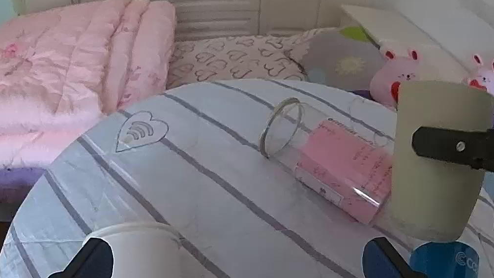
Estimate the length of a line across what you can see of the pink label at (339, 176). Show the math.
Real size: about 6.1 cm
Opposite edges: (326, 198), (365, 139)
Size in the image = sqrt((365 - 326)^2 + (198 - 139)^2) = 71 px
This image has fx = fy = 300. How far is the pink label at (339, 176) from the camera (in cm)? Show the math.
Distance from the camera = focal length * real size / size in the image = 300 * 6.1 / 71 = 25.8 cm
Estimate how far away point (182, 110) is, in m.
0.368
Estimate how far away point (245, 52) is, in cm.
135.6
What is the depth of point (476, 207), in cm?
26.6
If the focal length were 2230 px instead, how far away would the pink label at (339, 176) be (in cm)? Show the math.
Distance from the camera = focal length * real size / size in the image = 2230 * 6.1 / 71 = 191.6 cm
